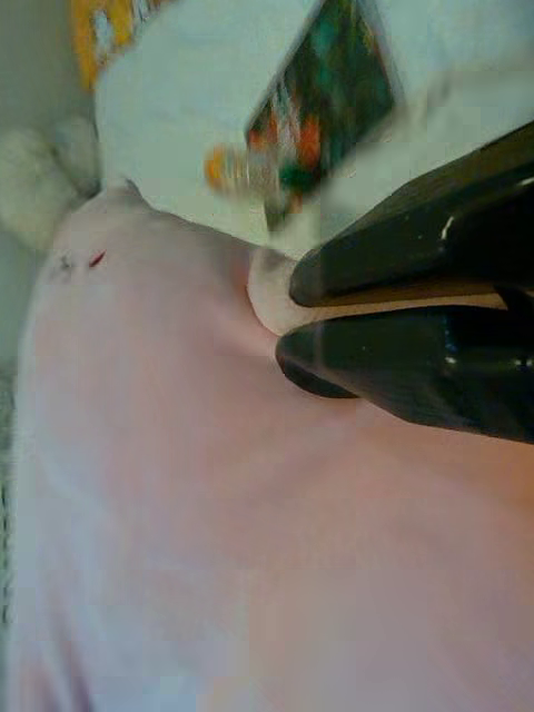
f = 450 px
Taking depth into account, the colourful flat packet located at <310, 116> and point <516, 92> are 20 cm apart.
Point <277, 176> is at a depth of 50 cm.
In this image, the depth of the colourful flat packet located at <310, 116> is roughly 47 cm.
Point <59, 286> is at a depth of 19 cm.
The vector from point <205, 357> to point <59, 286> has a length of 10 cm.
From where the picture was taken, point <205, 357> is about 13 cm away.
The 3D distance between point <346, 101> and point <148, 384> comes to 40 cm.
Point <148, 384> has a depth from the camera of 14 cm.
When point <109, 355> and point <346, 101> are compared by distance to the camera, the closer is point <109, 355>.
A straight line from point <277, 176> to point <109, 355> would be 41 cm long.
